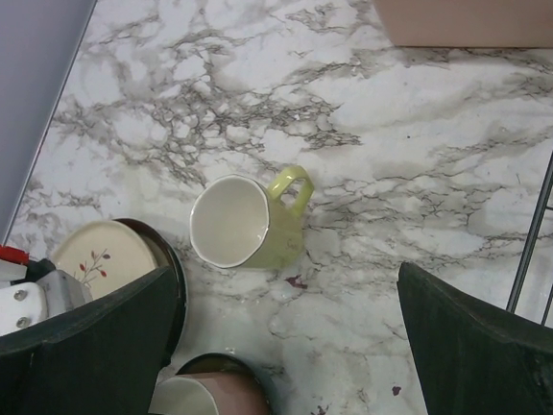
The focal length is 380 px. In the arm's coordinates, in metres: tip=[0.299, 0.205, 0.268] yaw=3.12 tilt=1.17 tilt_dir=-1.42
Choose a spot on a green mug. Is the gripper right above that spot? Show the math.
Green mug: pixel (245, 221)
Where the gripper would land: (390, 304)
Error right in the picture ≈ -0.124 m
Error up in the picture ≈ 0.081 m
Picture right, in the arm's axes = (cos(yaw), sin(yaw)) = (cos(3.12), sin(3.12)) = (-1.000, 0.022)
Picture up, in the arm's axes = (-sin(yaw), cos(yaw)) = (-0.022, -1.000)
Move = error right × picture right + error up × picture up = -0.124 × (-1.000, 0.022) + 0.081 × (-0.022, -1.000) = (0.122, -0.084) m
Target = tip + move = (0.299, 0.205) + (0.122, -0.084) = (0.421, 0.121) m
Length of the move = √(0.122² + (-0.084)²) = 0.148 m
Lined up (within 0.02 m)? 0.148 ≥ 0.02, so no
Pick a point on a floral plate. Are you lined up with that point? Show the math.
Floral plate: pixel (97, 256)
Where the gripper would land: (390, 304)
Error right in the picture ≈ -0.340 m
Error up in the picture ≈ 0.066 m
Picture right, in the arm's axes = (cos(yaw), sin(yaw)) = (cos(3.12), sin(3.12)) = (-1.000, 0.022)
Picture up, in the arm's axes = (-sin(yaw), cos(yaw)) = (-0.022, -1.000)
Move = error right × picture right + error up × picture up = -0.340 × (-1.000, 0.022) + 0.066 × (-0.022, -1.000) = (0.339, -0.073) m
Target = tip + move = (0.299, 0.205) + (0.339, -0.073) = (0.638, 0.132) m
Length of the move = √(0.339² + (-0.073)²) = 0.347 m
Lined up (within 0.02 m)? 0.347 ≥ 0.02, so no
